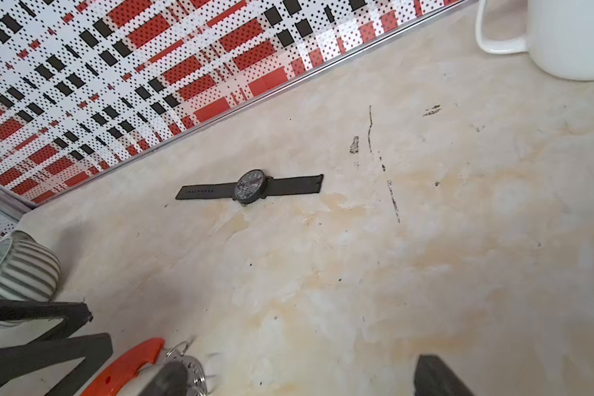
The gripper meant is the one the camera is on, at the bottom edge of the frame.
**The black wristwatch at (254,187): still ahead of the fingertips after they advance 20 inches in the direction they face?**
No.

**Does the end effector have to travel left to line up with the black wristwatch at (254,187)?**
Yes.

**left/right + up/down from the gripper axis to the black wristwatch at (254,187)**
1.7 inches left, 3.1 inches down.

